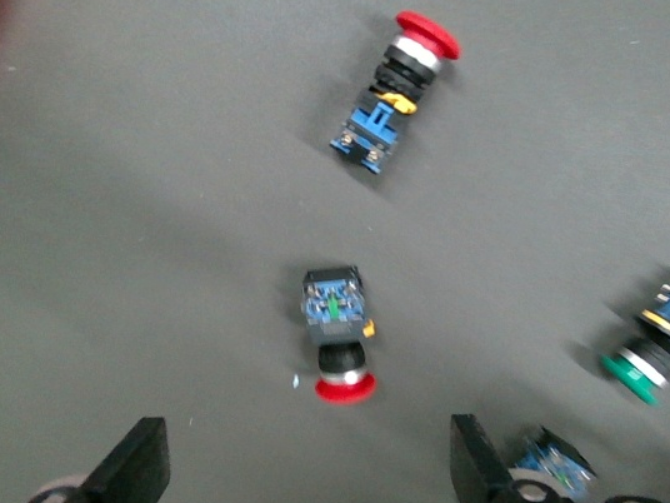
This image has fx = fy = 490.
* **measured distance the red button @ (338, 335) to pixel (318, 215):** 0.07 metres.
* **the red button @ (338, 335) distance from lens:** 0.29 metres.
* **range to pixel (318, 215):** 0.30 metres.
* **pixel (339, 448) camera depth:** 0.34 metres.
* **shallower of pixel (44, 279) and pixel (290, 10):** Pixel (290, 10).
* **distance from pixel (325, 248) to pixel (261, 178):** 0.06 metres.
* **d(pixel (290, 10), pixel (44, 279)):** 0.23 metres.
* **3D dist pixel (493, 406) to pixel (339, 448):** 0.11 metres.
